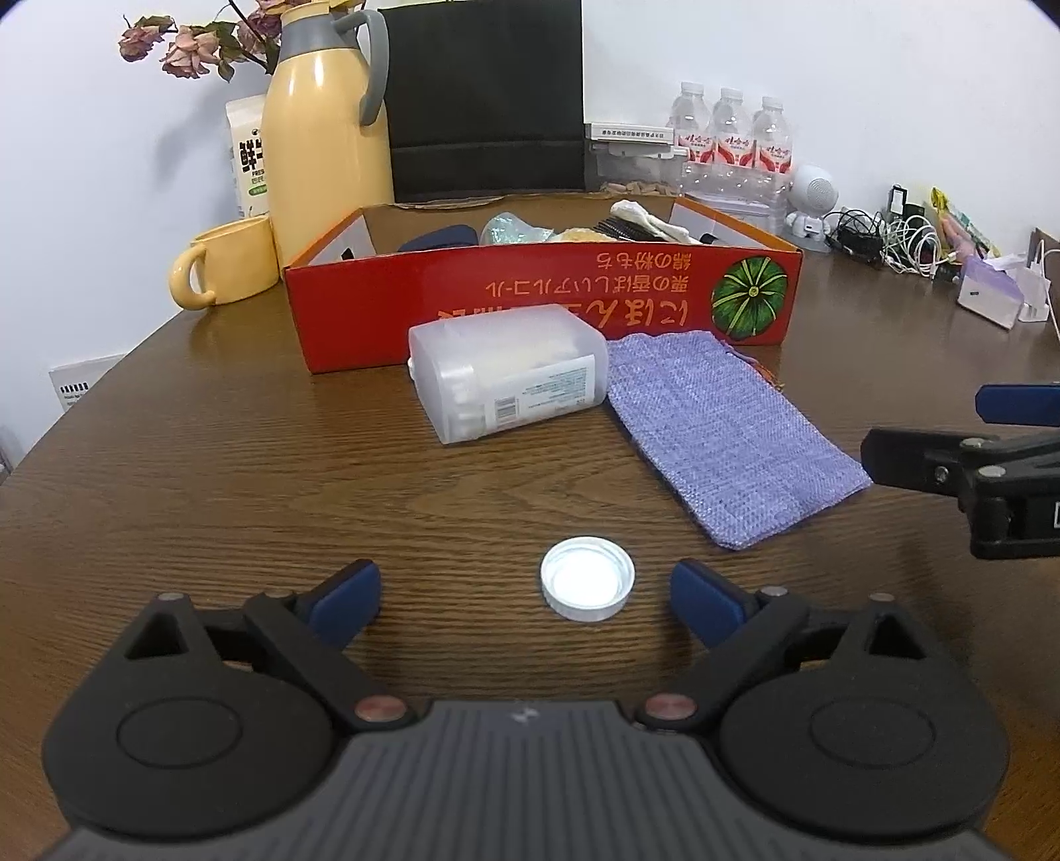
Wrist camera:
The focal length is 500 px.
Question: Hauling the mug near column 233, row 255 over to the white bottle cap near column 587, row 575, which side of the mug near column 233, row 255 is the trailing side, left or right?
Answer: left

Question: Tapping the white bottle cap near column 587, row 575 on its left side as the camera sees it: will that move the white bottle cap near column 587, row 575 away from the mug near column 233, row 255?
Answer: yes

